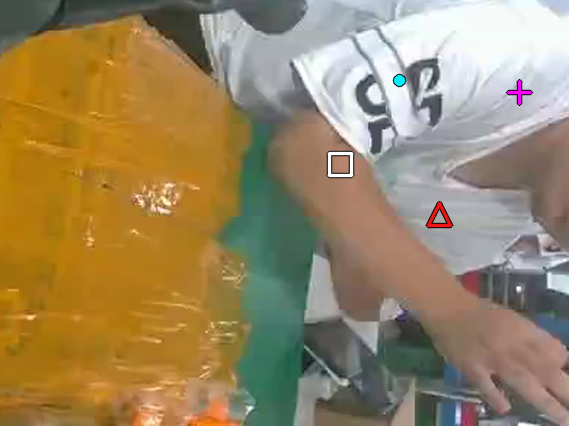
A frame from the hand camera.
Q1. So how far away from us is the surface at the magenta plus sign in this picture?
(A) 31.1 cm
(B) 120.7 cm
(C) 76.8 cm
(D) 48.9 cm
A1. (C)

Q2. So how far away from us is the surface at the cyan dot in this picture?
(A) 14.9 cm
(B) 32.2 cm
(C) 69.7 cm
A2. (C)

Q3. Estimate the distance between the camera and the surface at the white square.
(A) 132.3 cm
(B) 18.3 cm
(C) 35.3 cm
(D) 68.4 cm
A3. (D)

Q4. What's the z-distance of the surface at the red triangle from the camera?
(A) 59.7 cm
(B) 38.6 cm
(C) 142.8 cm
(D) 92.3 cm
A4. (D)

